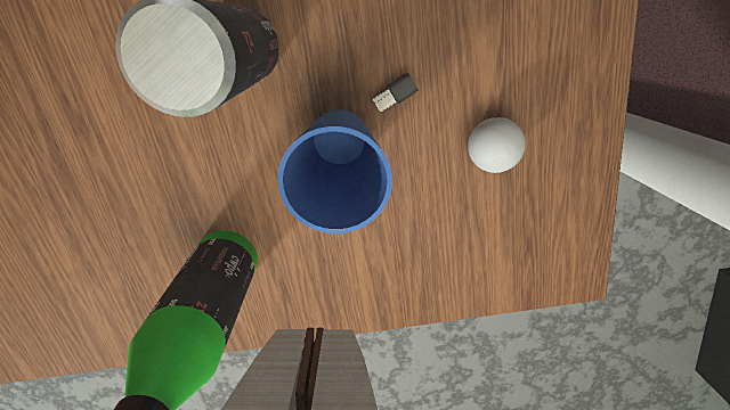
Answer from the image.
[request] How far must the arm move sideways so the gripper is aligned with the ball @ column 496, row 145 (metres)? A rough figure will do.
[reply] Right: 0.11 m
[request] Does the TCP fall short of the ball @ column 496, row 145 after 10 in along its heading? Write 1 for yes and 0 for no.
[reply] 0
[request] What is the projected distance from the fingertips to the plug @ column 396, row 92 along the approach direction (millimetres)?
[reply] 235 mm
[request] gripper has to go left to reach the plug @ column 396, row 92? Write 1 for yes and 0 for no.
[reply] 0
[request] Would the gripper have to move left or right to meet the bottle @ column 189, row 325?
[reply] Left
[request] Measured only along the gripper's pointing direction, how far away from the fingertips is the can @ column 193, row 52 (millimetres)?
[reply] 111 mm
